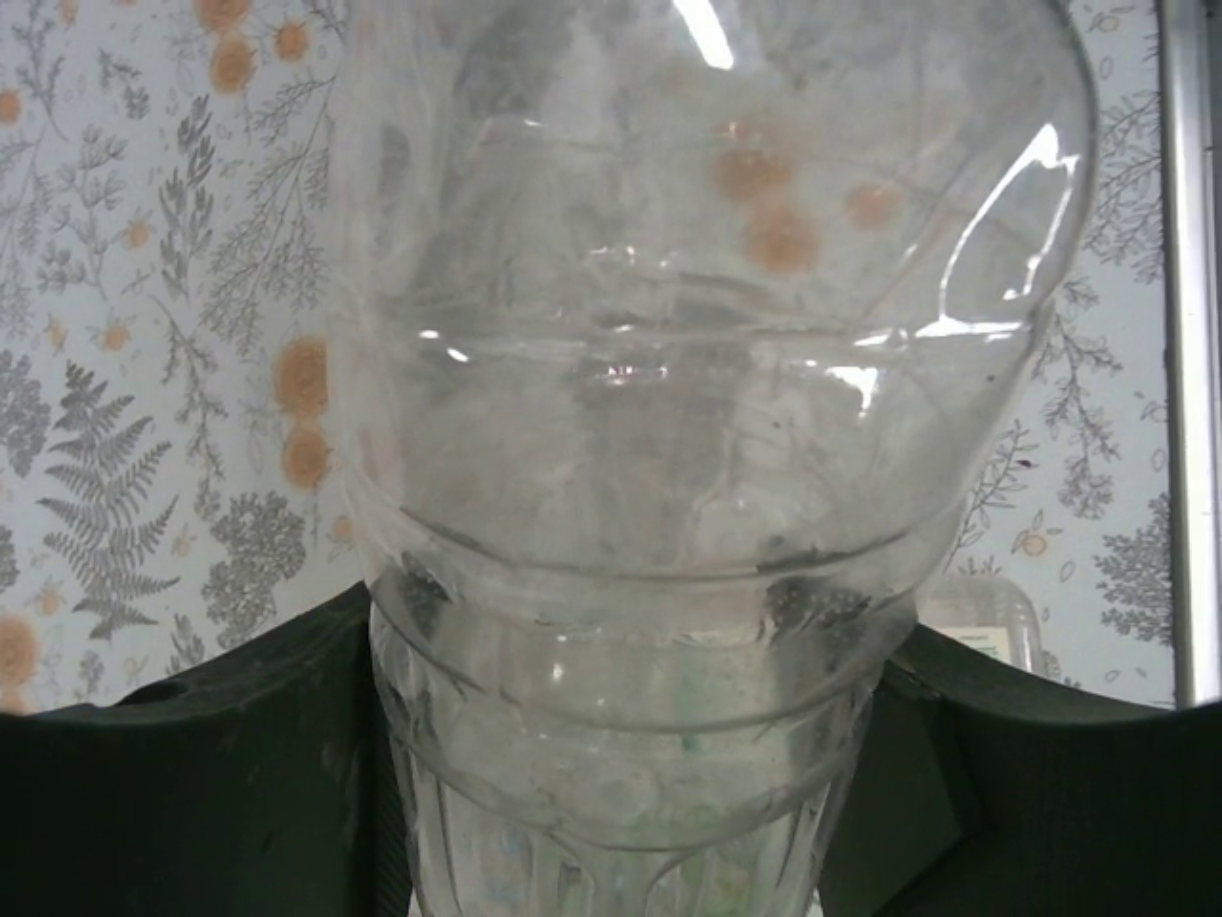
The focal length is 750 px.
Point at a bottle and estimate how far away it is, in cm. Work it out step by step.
Position in the image: (697, 272)
Opposite edges: (338, 458), (980, 458)
Apparent span = 980 - 338 = 642 px
Real span ≈ 28.5 cm
Depth = focal length · real span / apparent span = 750 · 28.5 / 642 = 33.3 cm
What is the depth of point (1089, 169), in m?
0.284
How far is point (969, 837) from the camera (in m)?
0.071
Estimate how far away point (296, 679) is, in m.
0.081
